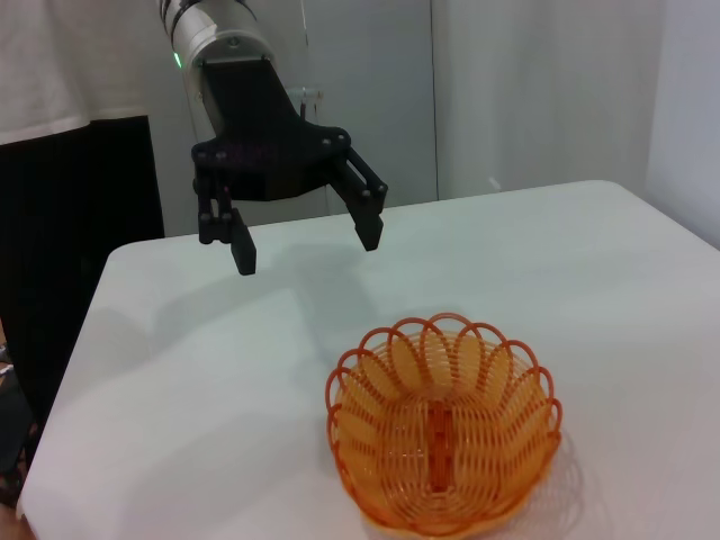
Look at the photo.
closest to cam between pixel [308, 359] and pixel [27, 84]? Pixel [308, 359]
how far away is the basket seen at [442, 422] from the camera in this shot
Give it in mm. 460 mm
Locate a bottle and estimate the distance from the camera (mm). Bottle not visible
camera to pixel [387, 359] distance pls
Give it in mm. 494 mm
